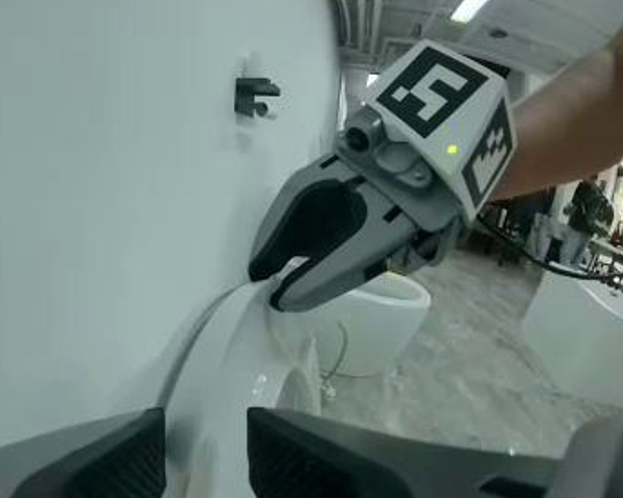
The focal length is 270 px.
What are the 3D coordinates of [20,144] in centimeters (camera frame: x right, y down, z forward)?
(-34.2, -14.8, 20.5)

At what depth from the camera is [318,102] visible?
2.554 meters

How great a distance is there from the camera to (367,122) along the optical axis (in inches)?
7.63

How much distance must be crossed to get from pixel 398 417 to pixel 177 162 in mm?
1299

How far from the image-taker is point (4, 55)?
0.152 metres

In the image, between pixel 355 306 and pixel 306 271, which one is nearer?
pixel 306 271

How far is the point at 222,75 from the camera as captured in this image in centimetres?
70.2

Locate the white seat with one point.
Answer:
(233, 351)

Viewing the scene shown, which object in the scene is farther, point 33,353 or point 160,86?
point 160,86

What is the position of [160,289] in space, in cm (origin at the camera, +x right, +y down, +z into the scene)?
(-35.8, 9.9, 58.9)

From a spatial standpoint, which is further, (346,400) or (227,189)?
(346,400)

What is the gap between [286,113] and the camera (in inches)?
56.80

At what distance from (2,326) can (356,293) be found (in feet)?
3.714

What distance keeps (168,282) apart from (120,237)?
8.72 inches

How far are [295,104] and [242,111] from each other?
915 mm

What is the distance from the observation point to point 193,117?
1.968 feet

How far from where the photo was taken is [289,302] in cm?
18.4

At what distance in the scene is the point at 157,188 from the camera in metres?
0.511
